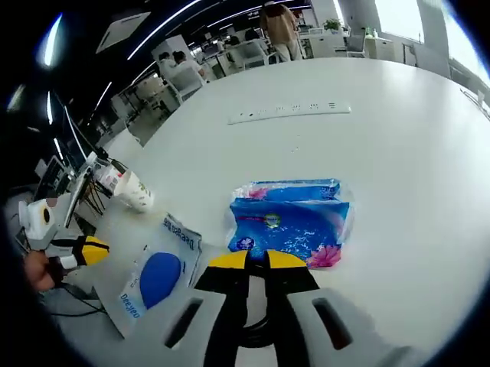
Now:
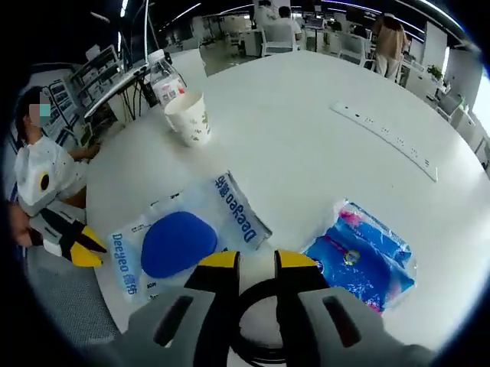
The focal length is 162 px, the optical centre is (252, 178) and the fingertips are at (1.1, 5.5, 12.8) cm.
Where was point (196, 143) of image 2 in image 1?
[146, 207]
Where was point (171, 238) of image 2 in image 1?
[154, 274]
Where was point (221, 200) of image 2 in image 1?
[170, 233]
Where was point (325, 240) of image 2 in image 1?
[243, 219]
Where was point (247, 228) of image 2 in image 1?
[188, 241]
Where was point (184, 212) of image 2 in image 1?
[155, 254]
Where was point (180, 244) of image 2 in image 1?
[160, 275]
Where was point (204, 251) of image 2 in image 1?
[174, 271]
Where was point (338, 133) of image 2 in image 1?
[236, 139]
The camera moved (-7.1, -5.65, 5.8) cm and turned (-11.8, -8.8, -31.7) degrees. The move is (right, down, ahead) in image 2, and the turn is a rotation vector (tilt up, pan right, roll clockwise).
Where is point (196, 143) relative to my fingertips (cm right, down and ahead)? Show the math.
In image 1: (146, 207)
Lens distortion: too large to triangulate
Depth by eye ≈ 25.8 cm
Right of the camera ≈ -9.5 cm
Down from the camera ≈ -6.0 cm
From the fingertips = (right, down, depth) − fingertips = (-9.5, -6.0, 25.8) − (1.1, 5.5, 12.8) = (-10.6, -11.5, 13.0) cm
If I closed now, would that point be between the fingertips? no
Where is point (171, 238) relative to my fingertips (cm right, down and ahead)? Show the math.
In image 1: (154, 274)
Lens distortion: large, but it mostly cancels out here
Corrected for the turn = (154, 274) rotated by (11.8, 8.8, 31.7) degrees = (167, 180)
Disparity in y = 180 − 238 = -58 px
Pixels from centre = 180 − 178 = 2 px
Depth = (focal length × move down − pixels from centre × move ahead) ÷ disparity = (162 × (-5.65) − 2 × 5.8) ÷ (-58) = (-915.3 − 11.6) ÷ (-58) = -926.9 ÷ (-58) = 16.0 cm
Right of the camera ≈ -9.2 cm
Down from the camera ≈ 6.8 cm
From the fingertips = (right, down, depth) − fingertips = (-9.2, 6.8, 16.0) − (1.1, 5.5, 12.8) = (-10.3, 1.3, 3.2) cm
If I closed now, would that point be between the fingertips? no
